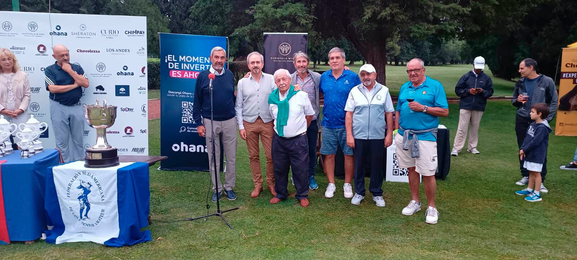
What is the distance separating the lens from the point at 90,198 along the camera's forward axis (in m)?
3.54

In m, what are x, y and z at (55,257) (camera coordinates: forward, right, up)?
(3.33, -1.88, -1.03)

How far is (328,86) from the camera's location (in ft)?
15.7

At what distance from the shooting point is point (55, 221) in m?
3.65

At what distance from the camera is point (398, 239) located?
3.75 meters

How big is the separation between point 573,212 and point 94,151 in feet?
16.0

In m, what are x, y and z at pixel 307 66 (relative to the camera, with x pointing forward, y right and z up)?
(4.96, 0.23, 0.76)

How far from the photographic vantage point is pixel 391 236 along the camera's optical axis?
382 cm

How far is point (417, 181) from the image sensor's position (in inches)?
172

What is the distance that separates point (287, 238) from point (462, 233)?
1662 mm

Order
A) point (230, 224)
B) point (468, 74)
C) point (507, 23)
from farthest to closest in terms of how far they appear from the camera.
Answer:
point (507, 23), point (468, 74), point (230, 224)

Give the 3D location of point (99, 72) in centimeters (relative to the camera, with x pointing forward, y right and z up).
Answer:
(574, -263, 80)

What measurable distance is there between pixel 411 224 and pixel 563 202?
2.08 metres

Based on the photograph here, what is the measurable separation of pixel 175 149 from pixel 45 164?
2.55 m

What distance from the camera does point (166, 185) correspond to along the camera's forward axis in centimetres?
544

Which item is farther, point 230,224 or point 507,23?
point 507,23

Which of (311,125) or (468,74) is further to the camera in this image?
(468,74)

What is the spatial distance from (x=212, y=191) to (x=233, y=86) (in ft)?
4.40

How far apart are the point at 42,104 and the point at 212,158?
2.99 meters

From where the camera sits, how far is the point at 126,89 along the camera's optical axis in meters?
5.84

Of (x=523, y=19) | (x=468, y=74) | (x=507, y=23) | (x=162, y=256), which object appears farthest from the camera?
(x=523, y=19)

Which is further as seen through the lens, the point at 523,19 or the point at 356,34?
the point at 523,19

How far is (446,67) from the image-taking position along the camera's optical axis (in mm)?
50312
